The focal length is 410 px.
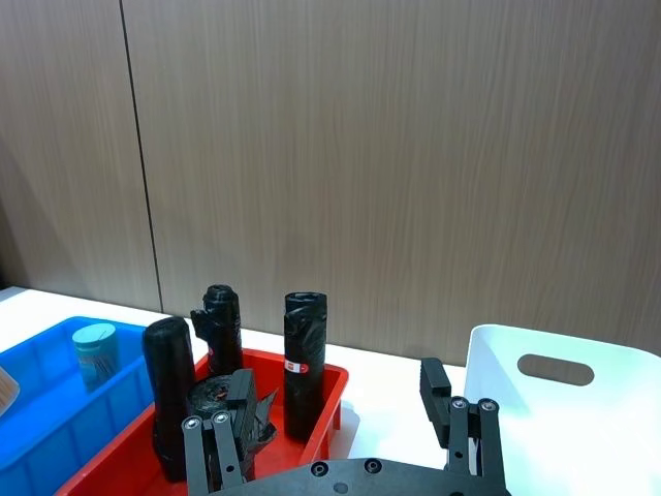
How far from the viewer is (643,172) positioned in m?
0.457

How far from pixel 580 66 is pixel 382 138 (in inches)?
9.22

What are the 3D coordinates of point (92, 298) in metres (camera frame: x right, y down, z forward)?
(-0.460, 0.096, 0.786)

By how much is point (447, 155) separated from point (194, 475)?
1.575ft

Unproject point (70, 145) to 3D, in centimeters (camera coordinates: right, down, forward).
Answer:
(-44.1, -17.7, 69.0)

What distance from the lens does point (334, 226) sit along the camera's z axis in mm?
595

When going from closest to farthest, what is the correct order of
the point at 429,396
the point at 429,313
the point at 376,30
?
the point at 429,396
the point at 376,30
the point at 429,313

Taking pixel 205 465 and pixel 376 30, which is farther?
pixel 376 30

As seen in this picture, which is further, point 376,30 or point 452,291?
point 452,291

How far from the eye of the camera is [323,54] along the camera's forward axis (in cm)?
52.8

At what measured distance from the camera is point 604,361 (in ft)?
1.454

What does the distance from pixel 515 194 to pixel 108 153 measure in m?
0.630

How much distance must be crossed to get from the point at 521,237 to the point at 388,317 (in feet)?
0.711

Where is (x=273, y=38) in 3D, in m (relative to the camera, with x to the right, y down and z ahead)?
(-0.074, -0.282, 0.542)

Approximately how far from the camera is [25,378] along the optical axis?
1.662 feet

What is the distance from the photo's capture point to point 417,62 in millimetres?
497

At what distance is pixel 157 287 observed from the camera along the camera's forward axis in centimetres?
73.1

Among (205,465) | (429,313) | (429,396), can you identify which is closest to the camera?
(205,465)

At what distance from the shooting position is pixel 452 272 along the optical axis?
0.561m

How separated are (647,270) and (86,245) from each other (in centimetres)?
87.4

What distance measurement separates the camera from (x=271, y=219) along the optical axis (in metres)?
0.622

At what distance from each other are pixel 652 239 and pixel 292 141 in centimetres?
46.5

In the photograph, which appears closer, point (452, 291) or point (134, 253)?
point (452, 291)
